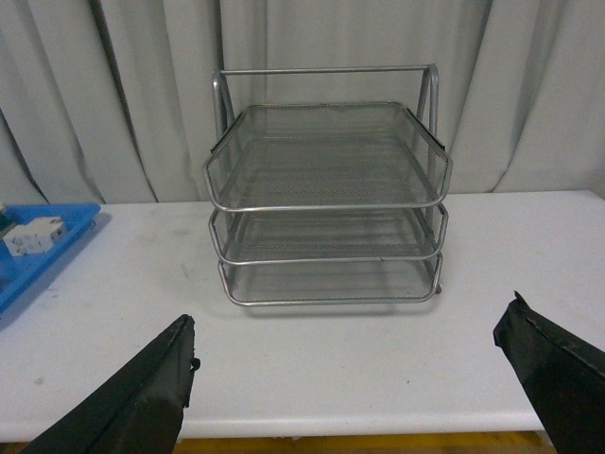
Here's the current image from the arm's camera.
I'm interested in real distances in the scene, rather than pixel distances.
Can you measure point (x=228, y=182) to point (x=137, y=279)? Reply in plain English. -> The distance from point (x=228, y=182) to point (x=137, y=279) is 223 millimetres.
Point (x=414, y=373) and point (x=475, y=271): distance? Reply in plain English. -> The estimated distance from point (x=475, y=271) to point (x=414, y=373) is 216 millimetres.
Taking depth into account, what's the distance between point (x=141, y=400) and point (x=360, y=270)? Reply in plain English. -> The distance separating point (x=141, y=400) and point (x=360, y=270) is roughly 487 millimetres.
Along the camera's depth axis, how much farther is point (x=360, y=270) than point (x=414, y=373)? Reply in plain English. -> Along the depth axis, point (x=360, y=270) lies beyond point (x=414, y=373) by 149 millimetres.
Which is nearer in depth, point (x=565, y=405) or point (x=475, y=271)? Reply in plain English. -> Of point (x=475, y=271) and point (x=565, y=405), the one nearer the lens is point (x=565, y=405).
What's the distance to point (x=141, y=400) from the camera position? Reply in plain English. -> The estimated depth of point (x=141, y=400) from the camera is 73 millimetres.
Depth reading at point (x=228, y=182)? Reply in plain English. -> From where the picture was taken, point (x=228, y=182) is about 447 millimetres away.
